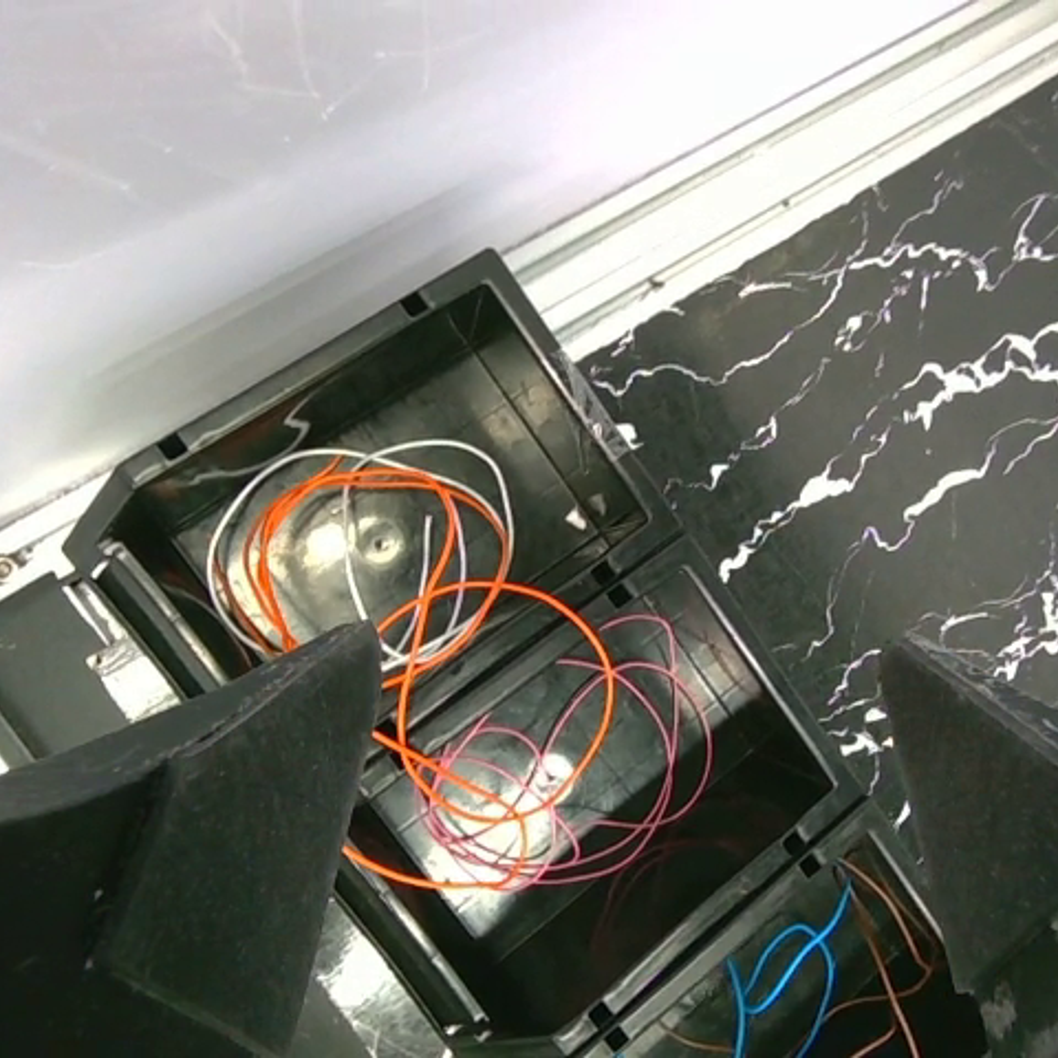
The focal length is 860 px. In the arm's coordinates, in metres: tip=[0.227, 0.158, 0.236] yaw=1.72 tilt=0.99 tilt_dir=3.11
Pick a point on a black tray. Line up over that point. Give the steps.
Black tray: at (534, 970)
Going straight down, the gripper lands at: (523, 633)
Offset right in the image ≈ 0.015 m
Offset up in the image ≈ -0.134 m
Image right, in the arm's axes = (cos(yaw), sin(yaw)) = (cos(1.72), sin(1.72)) = (-0.149, 0.989)
Image up, in the arm's axes = (-sin(yaw), cos(yaw)) = (-0.989, -0.149)
Move = offset right × image right + offset up × image up = 0.015 × (-0.149, 0.989) + (-0.134) × (-0.989, -0.149) = (0.130, 0.035) m
New position = tip + move = (0.227, 0.158) + (0.130, 0.035) = (0.357, 0.193) m
Length of the move = √(0.130² + 0.035²) = 0.135 m
Lined up before moving (within 0.02 m)? 0.135 ≥ 0.02, so no
